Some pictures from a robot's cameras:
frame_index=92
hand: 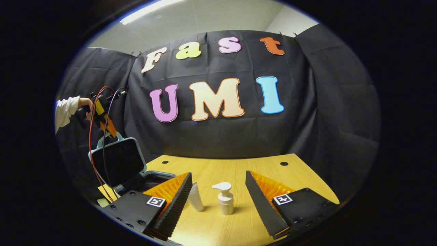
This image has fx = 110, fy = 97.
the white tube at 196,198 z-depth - 27.1 centimeters
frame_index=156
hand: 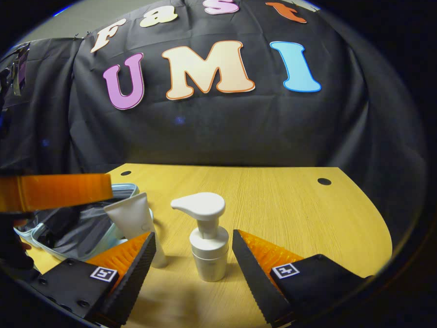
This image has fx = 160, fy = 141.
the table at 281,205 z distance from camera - 37.8 centimeters
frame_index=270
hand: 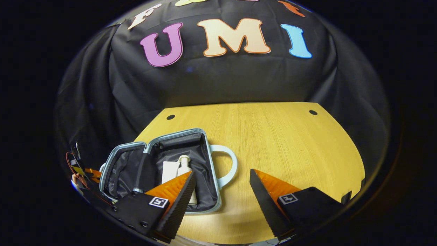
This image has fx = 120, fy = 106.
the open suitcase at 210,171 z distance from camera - 26.3 centimeters
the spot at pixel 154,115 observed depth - 78.2 centimeters
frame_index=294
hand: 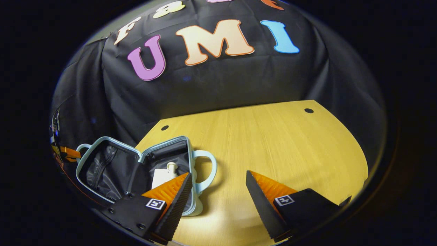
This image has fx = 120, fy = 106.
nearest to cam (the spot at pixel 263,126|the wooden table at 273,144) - The wooden table at 273,144
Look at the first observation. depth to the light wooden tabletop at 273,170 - 52.7 centimeters
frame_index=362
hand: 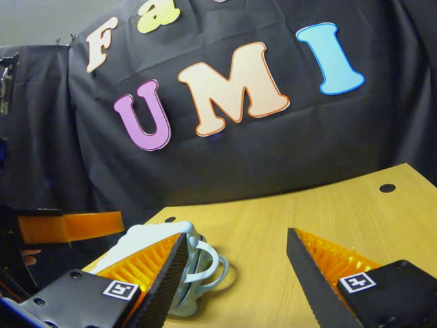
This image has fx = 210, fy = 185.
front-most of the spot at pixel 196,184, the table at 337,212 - The table at 337,212
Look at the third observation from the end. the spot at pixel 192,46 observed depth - 45.7 centimeters
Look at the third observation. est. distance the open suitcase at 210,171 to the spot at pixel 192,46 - 65.7 centimeters
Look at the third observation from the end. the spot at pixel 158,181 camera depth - 28.2 centimeters
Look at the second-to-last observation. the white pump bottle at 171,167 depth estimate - 34.7 centimeters
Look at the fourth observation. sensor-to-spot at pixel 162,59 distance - 47.8 centimeters
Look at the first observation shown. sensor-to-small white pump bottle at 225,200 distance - 24.4 centimeters
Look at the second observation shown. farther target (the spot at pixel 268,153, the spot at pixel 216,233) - The spot at pixel 268,153
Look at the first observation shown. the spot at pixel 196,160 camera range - 81.3 centimeters
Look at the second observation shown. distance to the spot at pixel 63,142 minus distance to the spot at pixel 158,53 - 14.2 centimeters
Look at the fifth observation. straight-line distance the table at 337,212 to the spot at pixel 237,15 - 89.3 centimeters
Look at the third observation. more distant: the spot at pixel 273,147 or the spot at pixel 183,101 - The spot at pixel 183,101
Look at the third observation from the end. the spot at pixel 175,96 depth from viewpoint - 67.0 centimeters
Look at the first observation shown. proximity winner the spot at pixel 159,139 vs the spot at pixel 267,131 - The spot at pixel 267,131
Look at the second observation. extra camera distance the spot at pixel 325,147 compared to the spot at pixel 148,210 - 38.9 centimeters
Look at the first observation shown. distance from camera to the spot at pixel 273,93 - 67.5 centimeters
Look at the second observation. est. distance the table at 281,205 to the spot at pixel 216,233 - 28.8 centimeters
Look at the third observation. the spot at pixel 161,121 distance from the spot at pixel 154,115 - 20.8 centimeters
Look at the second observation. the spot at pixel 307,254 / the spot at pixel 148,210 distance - 29.5 centimeters
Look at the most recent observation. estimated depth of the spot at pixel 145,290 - 7.8 centimeters
